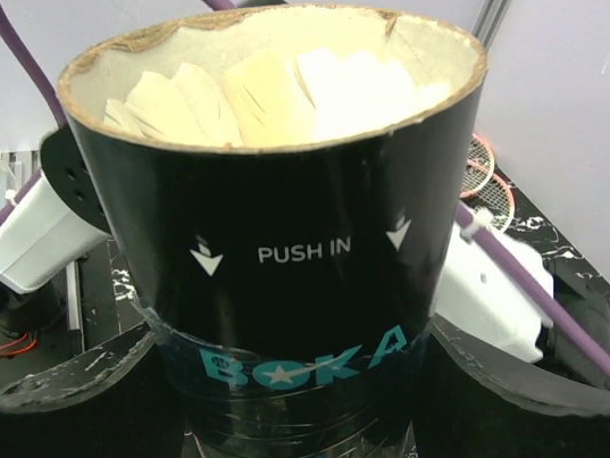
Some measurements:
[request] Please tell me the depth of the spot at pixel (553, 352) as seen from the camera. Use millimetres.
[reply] 196
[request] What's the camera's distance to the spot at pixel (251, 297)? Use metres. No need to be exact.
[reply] 0.07
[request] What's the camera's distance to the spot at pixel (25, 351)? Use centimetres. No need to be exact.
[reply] 47
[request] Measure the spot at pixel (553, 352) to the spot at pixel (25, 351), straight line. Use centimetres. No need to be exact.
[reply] 50
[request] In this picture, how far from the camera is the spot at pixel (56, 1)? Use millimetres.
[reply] 562
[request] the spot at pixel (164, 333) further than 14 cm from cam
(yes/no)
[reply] No.
